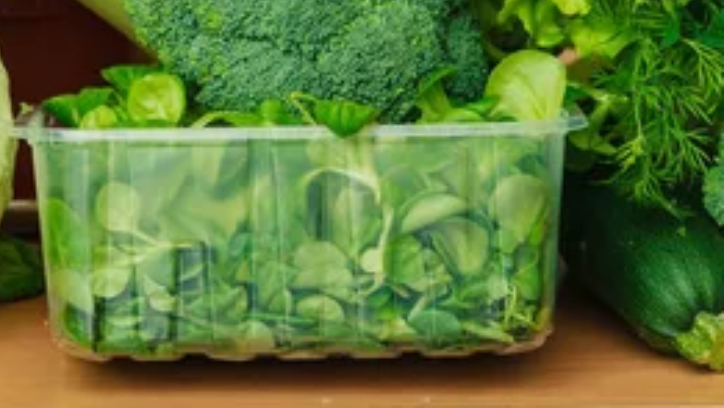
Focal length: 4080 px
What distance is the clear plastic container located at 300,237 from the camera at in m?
Approx. 1.41 m.
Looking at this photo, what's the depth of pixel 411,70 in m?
Approx. 1.44 m.
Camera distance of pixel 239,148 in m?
Approx. 1.41 m.
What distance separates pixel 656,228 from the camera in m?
Approx. 1.47 m.
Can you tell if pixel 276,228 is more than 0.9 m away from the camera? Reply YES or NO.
YES.
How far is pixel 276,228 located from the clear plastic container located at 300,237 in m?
Approx. 0.01 m.
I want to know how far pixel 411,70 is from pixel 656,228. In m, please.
Approx. 0.11 m.
